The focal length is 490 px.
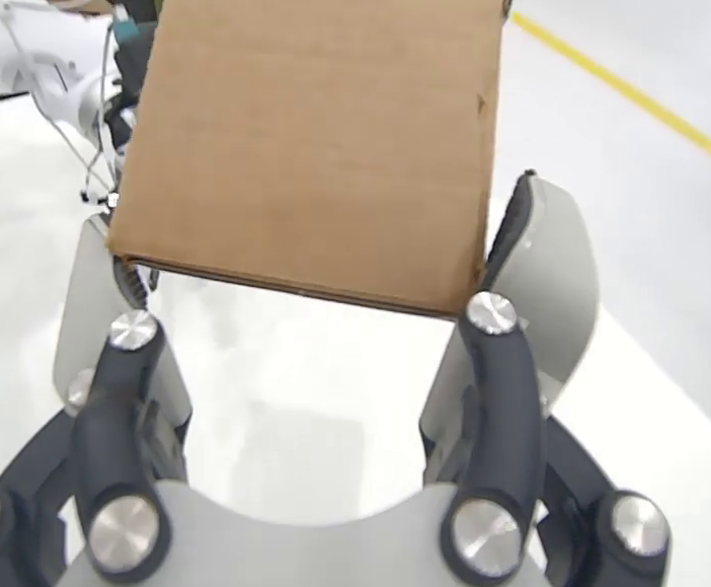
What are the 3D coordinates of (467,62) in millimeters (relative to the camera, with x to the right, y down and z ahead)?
(25, -52, 102)

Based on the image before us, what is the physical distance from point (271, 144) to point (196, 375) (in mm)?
332

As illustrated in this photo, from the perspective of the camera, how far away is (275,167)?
10.2cm

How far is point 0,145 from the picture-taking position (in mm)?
493

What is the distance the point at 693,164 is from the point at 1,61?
182.4 cm

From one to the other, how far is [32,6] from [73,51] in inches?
1.91

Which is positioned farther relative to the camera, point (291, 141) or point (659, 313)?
point (659, 313)

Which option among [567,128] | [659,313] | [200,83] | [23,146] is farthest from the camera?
[567,128]

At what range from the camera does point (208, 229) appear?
102 millimetres

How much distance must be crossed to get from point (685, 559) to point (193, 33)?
44.8 cm

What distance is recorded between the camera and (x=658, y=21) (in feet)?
6.580

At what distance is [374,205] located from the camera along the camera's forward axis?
4.04 inches

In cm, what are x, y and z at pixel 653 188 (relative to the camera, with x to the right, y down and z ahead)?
(90.1, -31.6, 143.8)

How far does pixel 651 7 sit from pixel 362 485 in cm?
265.9

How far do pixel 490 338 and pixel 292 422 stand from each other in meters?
0.325

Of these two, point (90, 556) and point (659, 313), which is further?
point (659, 313)

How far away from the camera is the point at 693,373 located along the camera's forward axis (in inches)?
45.25

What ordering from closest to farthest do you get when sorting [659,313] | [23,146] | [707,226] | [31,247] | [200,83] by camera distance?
[200,83], [31,247], [23,146], [659,313], [707,226]

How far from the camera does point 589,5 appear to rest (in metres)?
2.040

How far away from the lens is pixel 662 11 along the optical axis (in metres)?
2.059

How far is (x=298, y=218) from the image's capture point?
0.103 metres

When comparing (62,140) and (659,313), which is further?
(659,313)

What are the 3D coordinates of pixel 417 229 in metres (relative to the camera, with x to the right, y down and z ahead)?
(0.013, -0.014, 0.103)
